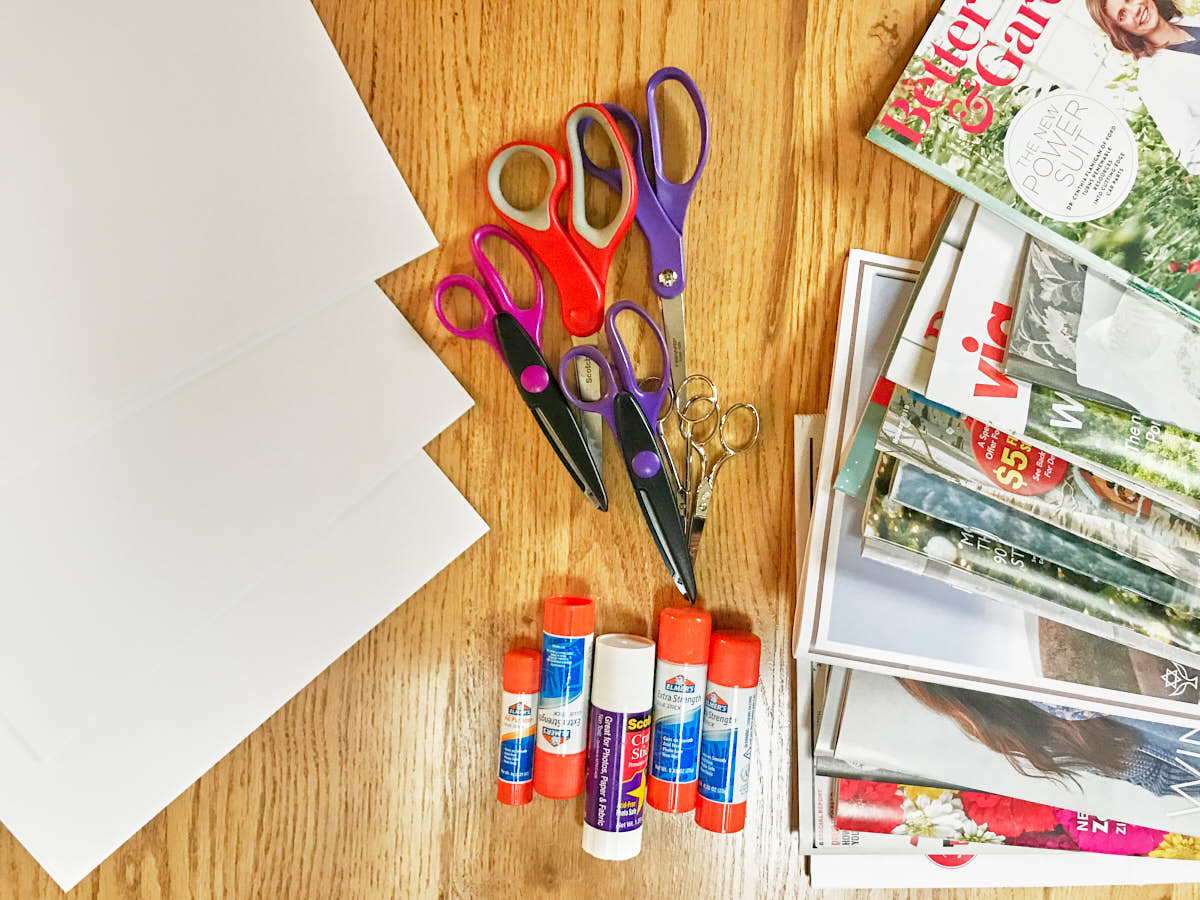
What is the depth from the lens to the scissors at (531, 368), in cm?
62.0
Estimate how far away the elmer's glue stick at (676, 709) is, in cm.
64.4
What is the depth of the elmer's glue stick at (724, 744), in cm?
64.3
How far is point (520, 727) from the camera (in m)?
0.657
